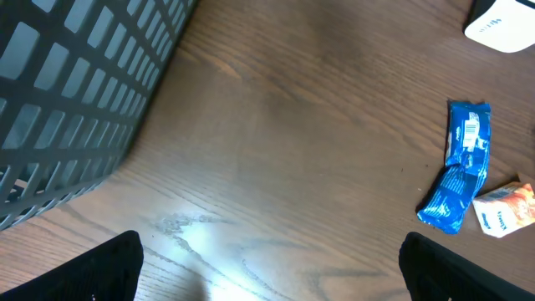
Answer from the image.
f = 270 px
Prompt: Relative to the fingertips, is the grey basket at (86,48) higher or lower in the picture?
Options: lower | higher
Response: higher

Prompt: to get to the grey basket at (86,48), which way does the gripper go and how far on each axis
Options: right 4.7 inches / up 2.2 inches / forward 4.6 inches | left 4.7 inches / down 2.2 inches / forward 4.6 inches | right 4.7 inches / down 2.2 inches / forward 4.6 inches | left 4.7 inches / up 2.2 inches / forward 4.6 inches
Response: left 4.7 inches / up 2.2 inches / forward 4.6 inches

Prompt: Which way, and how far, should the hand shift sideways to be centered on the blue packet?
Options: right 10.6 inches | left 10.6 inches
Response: right 10.6 inches

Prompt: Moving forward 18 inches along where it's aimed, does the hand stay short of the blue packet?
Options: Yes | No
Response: No

